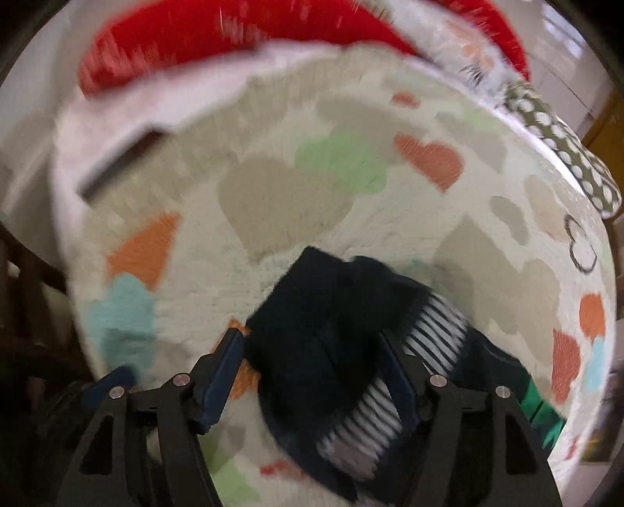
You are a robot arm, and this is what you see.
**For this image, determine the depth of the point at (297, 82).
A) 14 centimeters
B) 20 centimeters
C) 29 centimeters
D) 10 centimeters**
C)

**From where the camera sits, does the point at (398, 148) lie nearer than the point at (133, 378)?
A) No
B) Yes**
A)

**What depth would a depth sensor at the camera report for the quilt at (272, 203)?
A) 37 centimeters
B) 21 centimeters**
B)

